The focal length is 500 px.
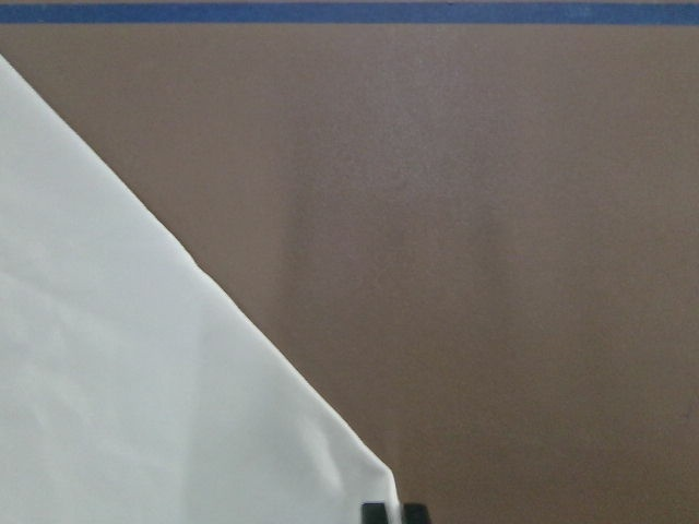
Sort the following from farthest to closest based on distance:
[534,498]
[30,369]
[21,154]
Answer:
1. [21,154]
2. [30,369]
3. [534,498]

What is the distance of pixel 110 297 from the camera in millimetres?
185

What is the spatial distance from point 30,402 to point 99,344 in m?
0.031

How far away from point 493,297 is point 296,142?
94mm

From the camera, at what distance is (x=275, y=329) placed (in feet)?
0.586

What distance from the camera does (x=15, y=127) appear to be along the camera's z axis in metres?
0.207

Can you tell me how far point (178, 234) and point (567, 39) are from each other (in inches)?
6.64

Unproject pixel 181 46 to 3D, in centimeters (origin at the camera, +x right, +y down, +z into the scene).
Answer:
(-7.1, -9.0, 21.2)

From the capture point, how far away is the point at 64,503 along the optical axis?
0.168 meters

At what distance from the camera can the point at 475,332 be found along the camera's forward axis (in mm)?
173

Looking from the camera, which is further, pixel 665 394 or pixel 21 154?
pixel 21 154

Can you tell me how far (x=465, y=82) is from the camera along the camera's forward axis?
0.197 metres

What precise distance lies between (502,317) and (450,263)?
0.084 ft

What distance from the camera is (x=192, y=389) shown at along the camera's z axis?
0.175 meters

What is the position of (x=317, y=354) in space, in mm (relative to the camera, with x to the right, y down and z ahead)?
(-12, 33, 175)

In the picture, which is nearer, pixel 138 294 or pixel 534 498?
pixel 534 498

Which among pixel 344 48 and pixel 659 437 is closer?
pixel 659 437

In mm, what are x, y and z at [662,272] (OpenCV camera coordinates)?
(107, 4, 173)

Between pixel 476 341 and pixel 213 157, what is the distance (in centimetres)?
12.1

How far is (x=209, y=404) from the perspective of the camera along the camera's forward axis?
0.568ft

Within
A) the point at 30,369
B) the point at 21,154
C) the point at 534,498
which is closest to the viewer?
the point at 534,498

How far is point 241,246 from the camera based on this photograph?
0.187m
